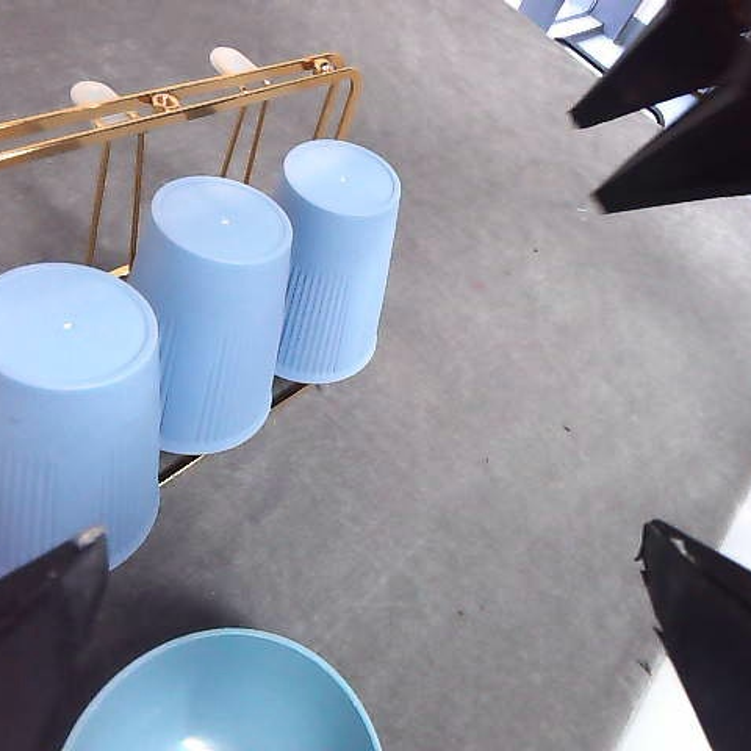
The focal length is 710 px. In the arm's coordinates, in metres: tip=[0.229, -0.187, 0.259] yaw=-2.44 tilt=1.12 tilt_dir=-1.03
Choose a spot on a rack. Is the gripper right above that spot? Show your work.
Rack: at (100, 118)
Going straight down, the gripper lands: below the image
Offset right in the image ≈ -0.092 m
Offset up in the image ≈ 0.186 m
Image right, in the arm's axes = (cos(yaw), sin(yaw)) = (cos(-2.44), sin(-2.44)) = (-0.764, -0.645)
Image up, in the arm's axes = (-sin(yaw), cos(yaw)) = (0.645, -0.764)
Move = offset right · image right + offset up · image up = -0.092 · (-0.764, -0.645) + 0.186 · (0.645, -0.764) = (0.190, -0.083) m
Goal = tip + move = (0.229, -0.187) + (0.190, -0.083) = (0.419, -0.270) m
Length of the move = √(0.190² + (-0.083)²) = 0.207 m
Lined up (within 0.02 m)? 0.207 ≥ 0.02, so no
